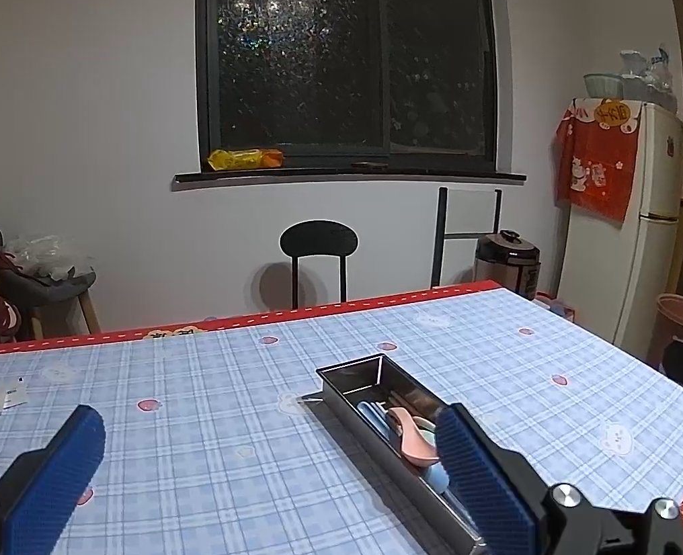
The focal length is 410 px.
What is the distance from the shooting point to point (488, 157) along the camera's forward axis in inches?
75.58

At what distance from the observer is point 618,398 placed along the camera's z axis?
484 mm

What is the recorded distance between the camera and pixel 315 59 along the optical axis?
1.441 m

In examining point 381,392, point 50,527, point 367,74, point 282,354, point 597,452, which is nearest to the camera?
point 50,527

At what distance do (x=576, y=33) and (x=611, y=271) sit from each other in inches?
49.82

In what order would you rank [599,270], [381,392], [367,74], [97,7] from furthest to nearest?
[599,270], [367,74], [97,7], [381,392]

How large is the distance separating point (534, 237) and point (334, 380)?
1.879 meters

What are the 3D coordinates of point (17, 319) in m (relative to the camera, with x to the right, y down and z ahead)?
(-0.743, 0.093, 0.743)

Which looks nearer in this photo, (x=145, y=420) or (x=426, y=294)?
(x=145, y=420)

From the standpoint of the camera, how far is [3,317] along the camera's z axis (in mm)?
673

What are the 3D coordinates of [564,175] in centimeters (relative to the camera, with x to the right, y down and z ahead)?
(117.4, -52.5, 188.9)

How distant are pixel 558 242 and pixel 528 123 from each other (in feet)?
2.249

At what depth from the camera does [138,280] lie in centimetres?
127.5

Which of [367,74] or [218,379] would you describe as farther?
[367,74]

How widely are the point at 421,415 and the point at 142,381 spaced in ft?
1.176

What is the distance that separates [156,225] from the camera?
4.123 feet

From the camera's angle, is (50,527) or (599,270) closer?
(50,527)

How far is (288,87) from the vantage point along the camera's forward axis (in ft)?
4.683

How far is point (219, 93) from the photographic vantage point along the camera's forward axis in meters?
1.317

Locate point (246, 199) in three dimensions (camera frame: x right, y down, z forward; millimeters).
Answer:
(-318, -266, 1366)

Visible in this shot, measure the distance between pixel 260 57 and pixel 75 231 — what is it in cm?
89.8

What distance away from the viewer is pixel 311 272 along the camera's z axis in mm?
1501

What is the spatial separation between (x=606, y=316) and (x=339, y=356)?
1729 millimetres
